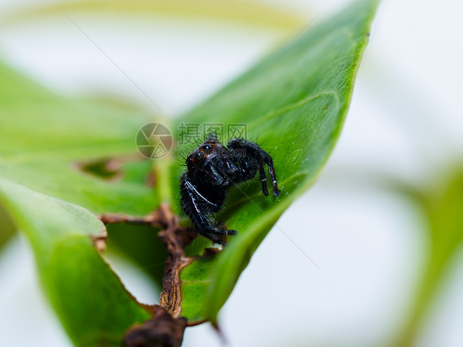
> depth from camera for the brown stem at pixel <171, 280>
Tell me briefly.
Looks like 6.5cm.
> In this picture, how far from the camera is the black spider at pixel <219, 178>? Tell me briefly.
Roughly 7.9cm.
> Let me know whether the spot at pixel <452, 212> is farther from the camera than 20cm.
no
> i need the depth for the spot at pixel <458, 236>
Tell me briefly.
About 11.6cm.
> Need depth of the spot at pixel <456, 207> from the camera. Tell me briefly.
It's 11.7cm away.
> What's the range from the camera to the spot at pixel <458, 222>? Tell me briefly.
Roughly 11.7cm.
